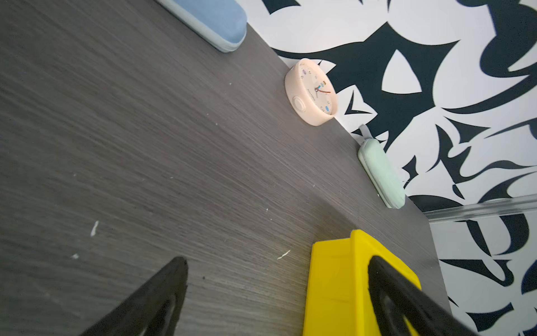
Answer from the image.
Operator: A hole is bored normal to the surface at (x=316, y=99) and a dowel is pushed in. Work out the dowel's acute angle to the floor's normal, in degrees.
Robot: 5
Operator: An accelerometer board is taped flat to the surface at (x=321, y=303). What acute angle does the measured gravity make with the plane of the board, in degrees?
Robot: 8
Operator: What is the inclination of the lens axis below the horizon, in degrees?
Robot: 45
